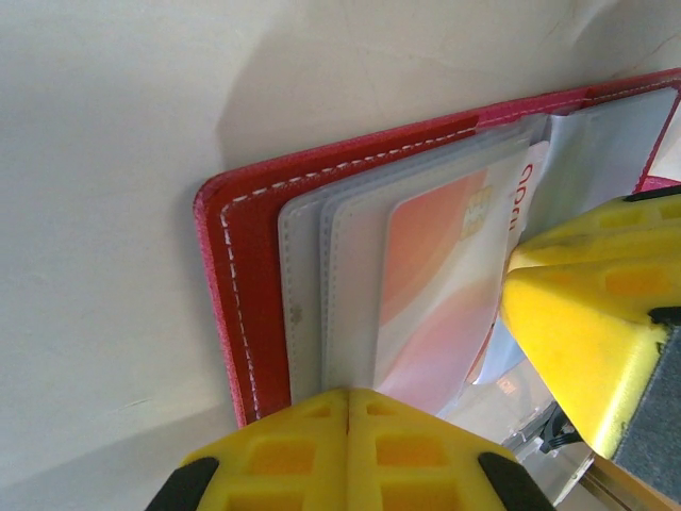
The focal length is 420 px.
1. So how far away from us is point (538, 146) in this picture?
9.1 centimetres or so.
2. Distance of point (142, 427) from the lens?
Maybe 7.3 centimetres.
3. Distance from camera: which is greater, point (397, 343) or point (66, 305)?
It's point (397, 343).
4. How far back from the lens is point (484, 289)?
It's roughly 10.7 centimetres from the lens.
5. Guess how far point (607, 314) is from the lens.
Roughly 7.9 centimetres.
6. From point (397, 343), how far is point (66, 305)?
approx 6.2 centimetres
7. I'd like the distance from the camera to point (570, 399).
It's roughly 9.2 centimetres from the lens.
8. How far is it from point (142, 427) over to point (484, 289)?
Estimated: 8.2 centimetres.
